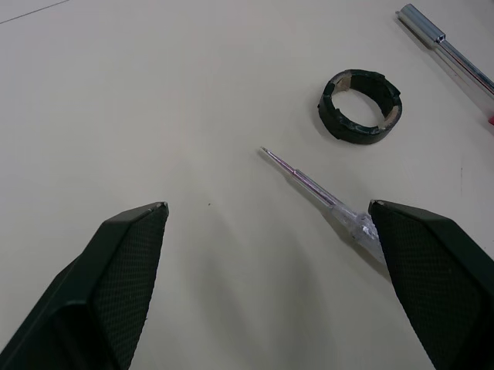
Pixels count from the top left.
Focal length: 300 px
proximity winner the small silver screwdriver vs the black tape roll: small silver screwdriver
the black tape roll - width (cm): 4
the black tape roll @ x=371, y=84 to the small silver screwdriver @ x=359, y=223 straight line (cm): 8
